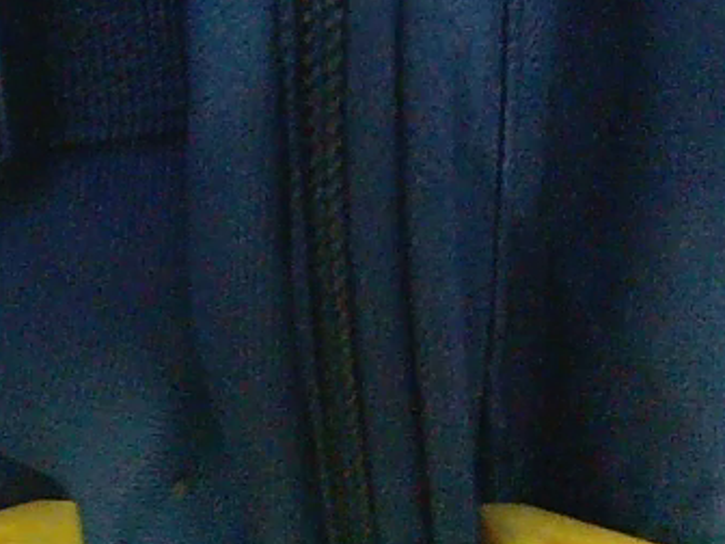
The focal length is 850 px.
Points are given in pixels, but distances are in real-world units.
* **line length the spot at pixel (7, 333) to the spot at pixel (313, 333):** 1.2 inches
* **Euclidean the spot at pixel (59, 432)–the spot at pixel (108, 383):** 0.3 inches
* **estimated depth of the spot at pixel (59, 432):** 3.4 inches
* **depth of the spot at pixel (313, 333):** 3.3 inches
* **depth reading for the spot at pixel (7, 333):** 3.3 inches
* **est. distance the spot at pixel (529, 370) to the spot at pixel (137, 294):** 1.8 inches
* **sensor-to-spot at pixel (529, 370) distance:** 4.0 inches
* **the spot at pixel (510, 139) distance to camera:** 3.6 inches
